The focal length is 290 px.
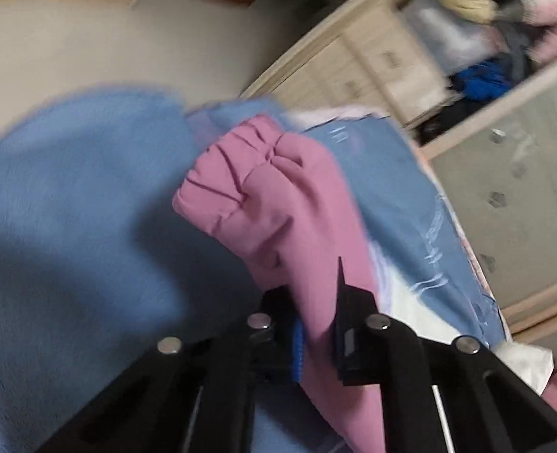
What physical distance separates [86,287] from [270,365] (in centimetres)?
9.7

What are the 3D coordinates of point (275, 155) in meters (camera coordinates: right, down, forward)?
(-0.001, -0.027, 0.110)

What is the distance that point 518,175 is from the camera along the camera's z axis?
2.330 ft

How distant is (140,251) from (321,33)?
38.43 inches

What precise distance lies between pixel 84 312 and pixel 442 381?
0.14 metres

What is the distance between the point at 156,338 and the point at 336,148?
0.962 ft

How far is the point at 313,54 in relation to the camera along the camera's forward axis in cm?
94.0

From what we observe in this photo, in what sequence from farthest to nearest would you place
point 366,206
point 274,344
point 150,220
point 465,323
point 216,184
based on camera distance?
point 465,323 > point 366,206 > point 150,220 > point 216,184 > point 274,344

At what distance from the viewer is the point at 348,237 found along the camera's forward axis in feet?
0.36

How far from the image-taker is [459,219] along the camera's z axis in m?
0.89

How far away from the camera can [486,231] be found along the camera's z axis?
851 mm

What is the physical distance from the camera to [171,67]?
2.896ft

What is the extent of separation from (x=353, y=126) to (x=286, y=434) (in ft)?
1.40

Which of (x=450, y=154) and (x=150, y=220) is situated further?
(x=450, y=154)

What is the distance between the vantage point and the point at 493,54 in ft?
2.07

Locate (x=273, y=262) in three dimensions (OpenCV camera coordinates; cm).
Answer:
(-0.2, 1.3, 10.3)

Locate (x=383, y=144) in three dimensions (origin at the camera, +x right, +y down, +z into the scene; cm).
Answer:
(19.5, -15.2, 50.4)

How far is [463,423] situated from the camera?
0.159 ft

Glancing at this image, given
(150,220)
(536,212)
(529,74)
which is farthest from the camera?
(536,212)

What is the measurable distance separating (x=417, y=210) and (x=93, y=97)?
48.9 cm

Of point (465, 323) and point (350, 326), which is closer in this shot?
point (350, 326)

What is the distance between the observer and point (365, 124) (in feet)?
1.57

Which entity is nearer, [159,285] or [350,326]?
[350,326]
